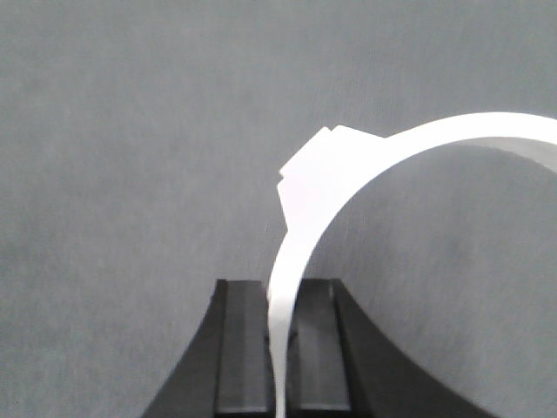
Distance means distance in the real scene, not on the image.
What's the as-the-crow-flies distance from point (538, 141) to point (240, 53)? 38.2 centimetres
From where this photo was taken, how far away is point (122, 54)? 47.7 centimetres
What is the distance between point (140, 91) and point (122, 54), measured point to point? 6.6 centimetres
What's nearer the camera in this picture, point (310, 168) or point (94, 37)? Point (310, 168)
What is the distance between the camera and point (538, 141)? 11.4 centimetres
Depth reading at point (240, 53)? 45.5 centimetres
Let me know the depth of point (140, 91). 44.4 centimetres
